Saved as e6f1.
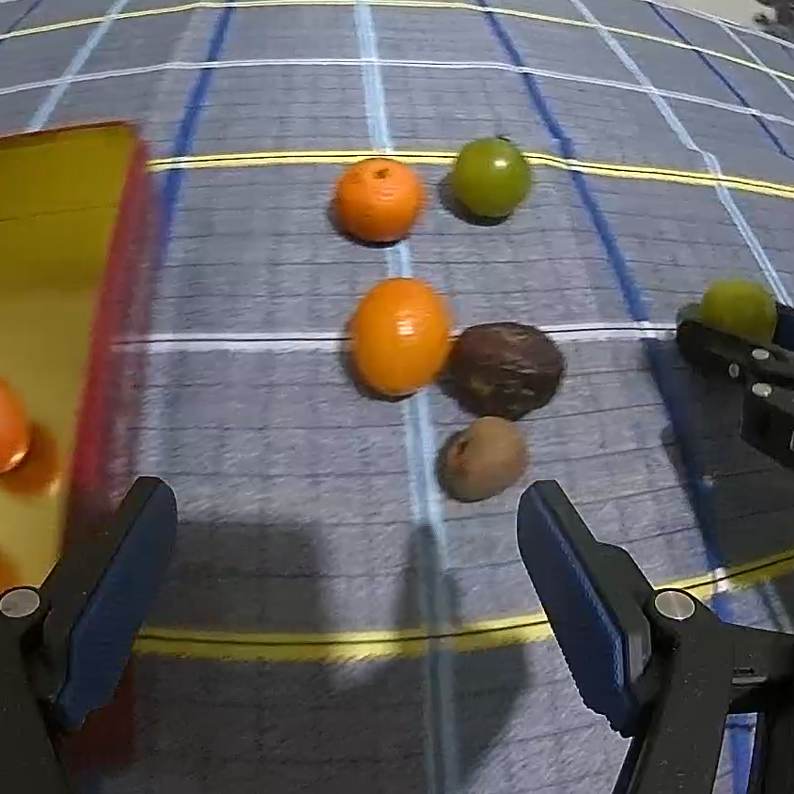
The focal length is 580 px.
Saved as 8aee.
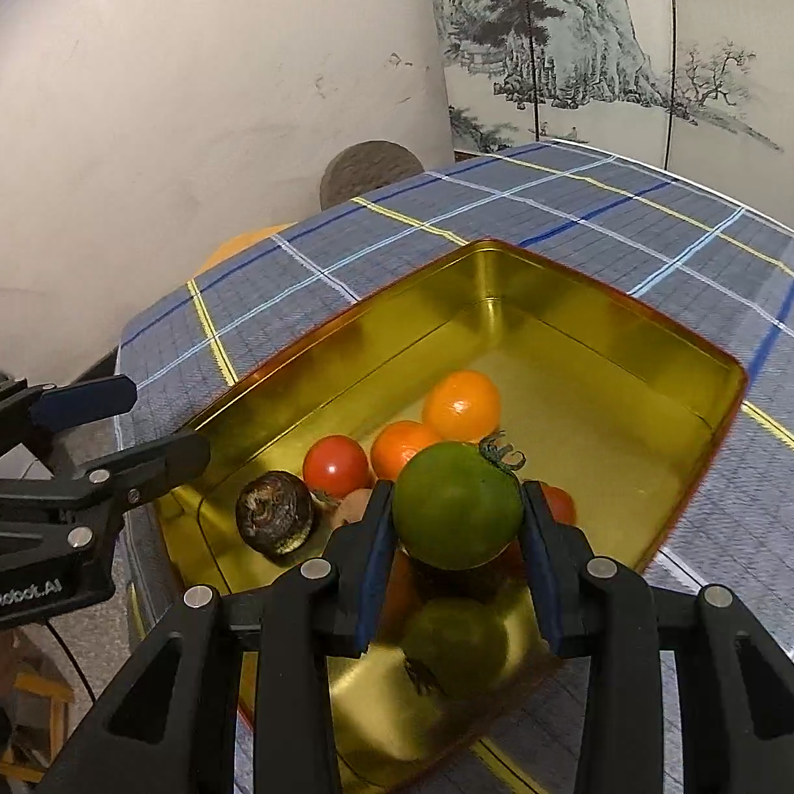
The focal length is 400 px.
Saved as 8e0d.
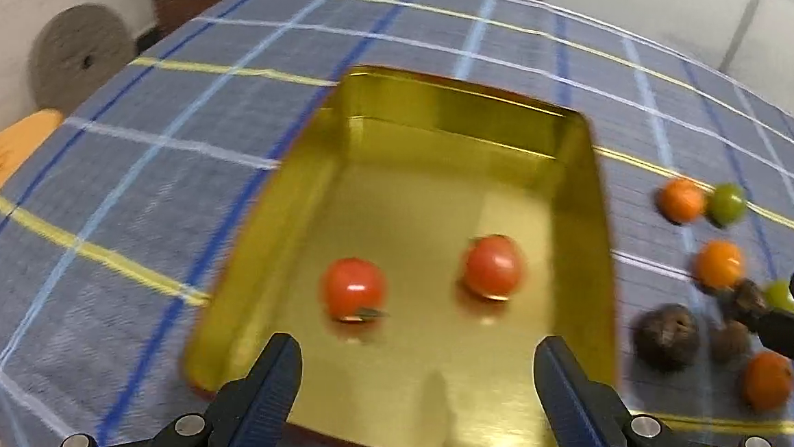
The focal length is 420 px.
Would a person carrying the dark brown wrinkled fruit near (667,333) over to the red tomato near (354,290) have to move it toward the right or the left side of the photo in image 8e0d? Left.
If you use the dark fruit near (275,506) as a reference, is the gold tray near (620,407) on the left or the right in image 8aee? Right.
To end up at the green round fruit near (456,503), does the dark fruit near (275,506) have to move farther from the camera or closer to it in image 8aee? Closer.
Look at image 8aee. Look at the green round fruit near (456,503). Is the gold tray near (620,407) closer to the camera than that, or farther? Farther.
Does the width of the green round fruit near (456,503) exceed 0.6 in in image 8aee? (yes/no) Yes.
